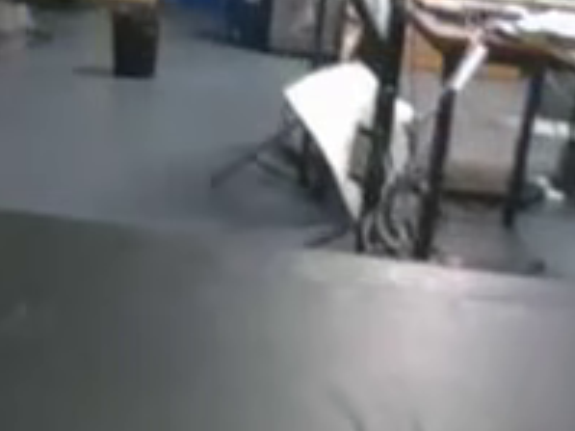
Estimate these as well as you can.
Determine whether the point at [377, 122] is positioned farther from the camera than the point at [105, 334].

Yes

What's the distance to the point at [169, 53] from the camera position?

Estimated at 6.01 m.

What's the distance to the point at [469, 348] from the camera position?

0.53 m, roughly.

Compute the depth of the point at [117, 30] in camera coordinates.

I'd say 5.28 m.

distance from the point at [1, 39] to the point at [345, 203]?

My estimate is 3.16 m.

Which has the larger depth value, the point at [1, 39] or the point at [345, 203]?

Farther: the point at [1, 39]

